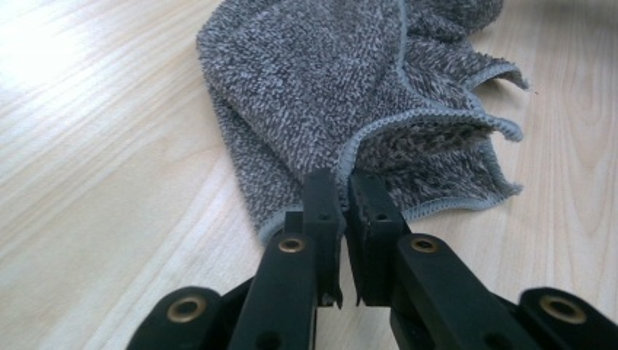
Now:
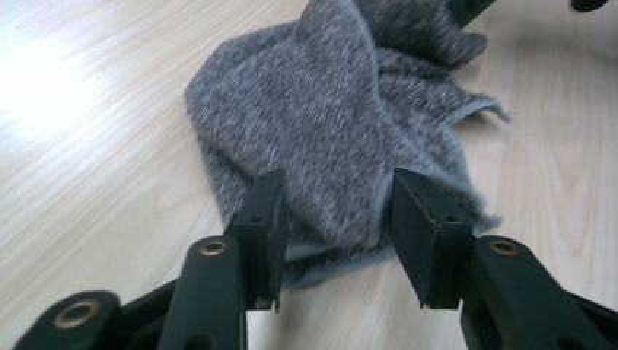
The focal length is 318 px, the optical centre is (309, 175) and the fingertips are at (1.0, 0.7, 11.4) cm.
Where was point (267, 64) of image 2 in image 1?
[290, 16]
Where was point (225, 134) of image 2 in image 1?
[237, 87]
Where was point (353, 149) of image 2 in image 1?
[372, 115]
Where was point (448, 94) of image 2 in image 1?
[468, 57]
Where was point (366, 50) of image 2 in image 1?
[398, 18]
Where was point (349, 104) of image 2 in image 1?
[375, 69]
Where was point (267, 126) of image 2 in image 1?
[284, 83]
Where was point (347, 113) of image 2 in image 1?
[373, 77]
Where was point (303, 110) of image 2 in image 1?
[326, 69]
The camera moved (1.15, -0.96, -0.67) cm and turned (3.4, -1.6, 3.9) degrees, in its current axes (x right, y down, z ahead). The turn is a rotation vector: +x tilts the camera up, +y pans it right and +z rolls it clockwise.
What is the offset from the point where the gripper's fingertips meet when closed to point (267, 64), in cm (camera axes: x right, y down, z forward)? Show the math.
Same point in image 1: (290, 16)
Lens distortion: small
With the camera's turn undone = (290, 16) rotated by (-3.4, 1.6, -3.9) degrees = (289, 40)
Parallax in y = 40 - 64 = -24 px
Pixels from centre = 40 - 175 = -135 px
Depth = (focal length * move down - pixels from centre * move ahead) / parallax = (318 * (-0.96) - (-135) * (-0.67)) / (-24) = (-305.28 - 90.45) / (-24) = -395.73 / (-24) = 16.5 cm
Right of the camera = (x - centre x) * depth / focal length = (267 - 309) * 16.5 / 318 = -2.2 cm
Down from the camera = (y - centre y) * depth / focal length = (64 - 175) * 16.5 / 318 = -5.8 cm
Offset = (right, down, depth) - fingertips = (-2.2, -5.8, 16.5) - (1.0, 0.7, 11.4) = (-3.2, -6.5, 5.1) cm
Is that point where the fingertips would close? no
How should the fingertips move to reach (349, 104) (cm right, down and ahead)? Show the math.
Same point in image 1: (375, 69)
Lens distortion: small
With the camera's turn undone = (375, 69) rotated by (-3.4, 1.6, -3.9) degrees = (376, 85)
Parallax in x = 376 - 349 = 27 px
Pixels from centre = 376 - 309 = 67 px
Depth = (focal length * move right - pixels from centre * move ahead) / parallax = (318 * 1.15 - 67 * (-0.67)) / 27 = (365.7 - (-44.89)) / 27 = 410.59 / 27 = 15.2 cm
Right of the camera = (x - centre x) * depth / focal length = (349 - 309) * 15.2 / 318 = 1.9 cm
Down from the camera = (y - centre y) * depth / focal length = (104 - 175) * 15.2 / 318 = -3.4 cm
Offset = (right, down, depth) - fingertips = (1.9, -3.4, 15.2) - (1.0, 0.7, 11.4) = (0.9, -4.1, 3.8) cm
Is that point where the fingertips would close? no
